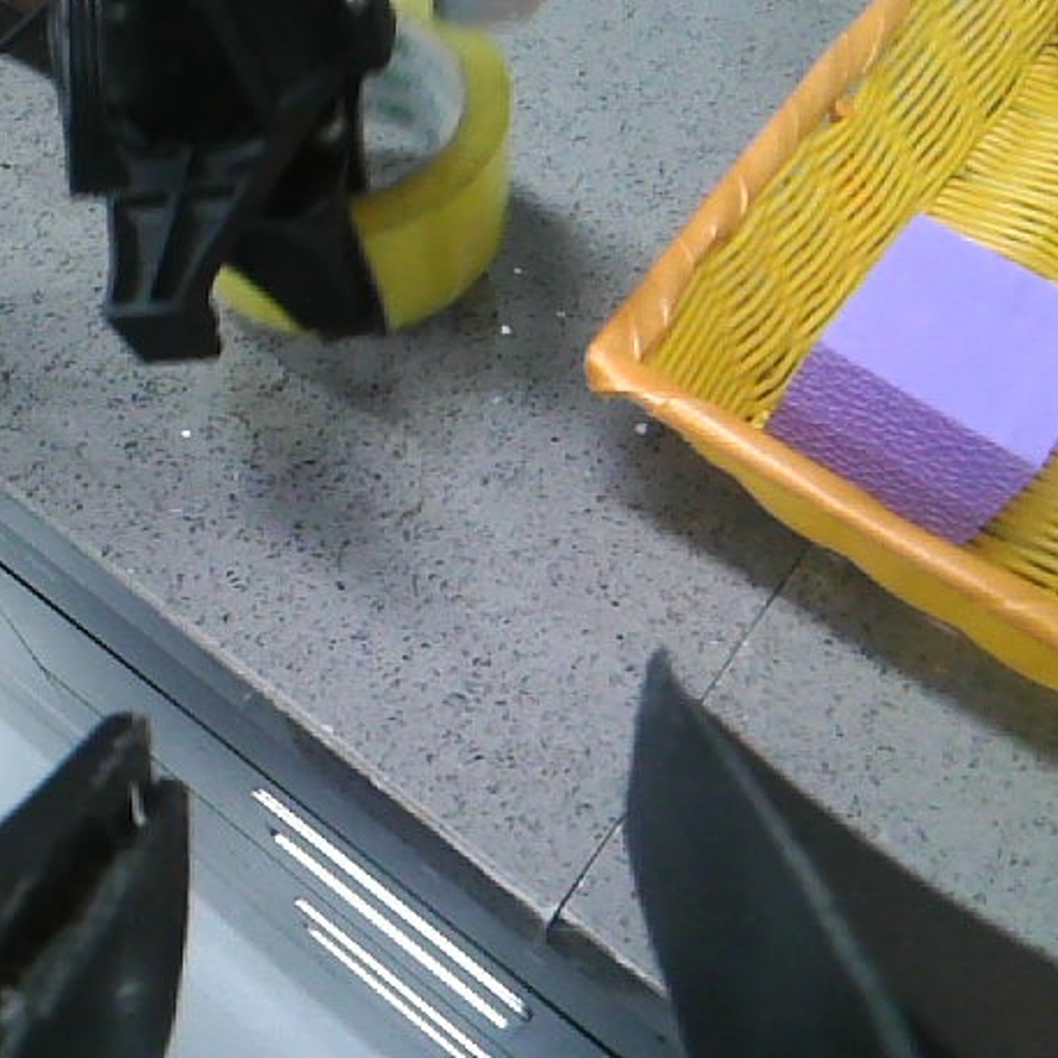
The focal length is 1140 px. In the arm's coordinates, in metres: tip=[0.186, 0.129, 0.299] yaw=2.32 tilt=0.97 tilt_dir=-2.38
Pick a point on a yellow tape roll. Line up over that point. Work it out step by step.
Yellow tape roll: at (427, 225)
Spot straight below the gripper: below the picture
Gap right in the picture ≈ 0.009 m
Gap up in the picture ≈ 0.208 m
Picture right, in the arm's axes = (cos(yaw), sin(yaw)) = (cos(2.32), sin(2.32)) = (-0.681, 0.732)
Picture up, in the arm's axes = (-sin(yaw), cos(yaw)) = (-0.732, -0.681)
Move = gap right × picture right + gap up × picture up = 0.009 × (-0.681, 0.732) + 0.208 × (-0.732, -0.681) = (-0.158, -0.135) m
Goal = tip + move = (0.186, 0.129) + (-0.158, -0.135) = (0.028, -0.006) m
Length of the move = √((-0.158)² + (-0.135)²) = 0.208 m
Already lined up (within 0.02 m)? 0.208 ≥ 0.02, so no
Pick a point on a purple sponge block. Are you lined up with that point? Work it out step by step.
Purple sponge block: at (936, 397)
Spot straight below the gripper: below the picture
Gap right in the picture ≈ 0.130 m
Gap up in the picture ≈ 0.134 m
Picture right, in the arm's axes = (cos(yaw), sin(yaw)) = (cos(2.32), sin(2.32)) = (-0.681, 0.732)
Picture up, in the arm's axes = (-sin(yaw), cos(yaw)) = (-0.732, -0.681)
Move = gap right × picture right + gap up × picture up = 0.130 × (-0.681, 0.732) + 0.134 × (-0.732, -0.681) = (-0.187, 0.004) m
Goal = tip + move = (0.186, 0.129) + (-0.187, 0.004) = (-0.001, 0.133) m
Length of the move = √((-0.187)² + 0.004²) = 0.187 m
Lined up (within 0.02 m)? 0.187 ≥ 0.02, so no
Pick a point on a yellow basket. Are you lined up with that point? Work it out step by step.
Yellow basket: at (952, 109)
Spot straight below the gripper: below the picture
Gap right in the picture ≈ 0.197 m
Gap up in the picture ≈ 0.294 m
Picture right, in the arm's axes = (cos(yaw), sin(yaw)) = (cos(2.32), sin(2.32)) = (-0.681, 0.732)
Picture up, in the arm's axes = (-sin(yaw), cos(yaw)) = (-0.732, -0.681)
Move = gap right × picture right + gap up × picture up = 0.197 × (-0.681, 0.732) + 0.294 × (-0.732, -0.681) = (-0.349, -0.056) m
Goal = tip + move = (0.186, 0.129) + (-0.349, -0.056) = (-0.163, 0.073) m
Length of the move = √((-0.349)² + (-0.056)²) = 0.353 m
Lined up (within 0.02 m)? 0.353 ≥ 0.02, so no
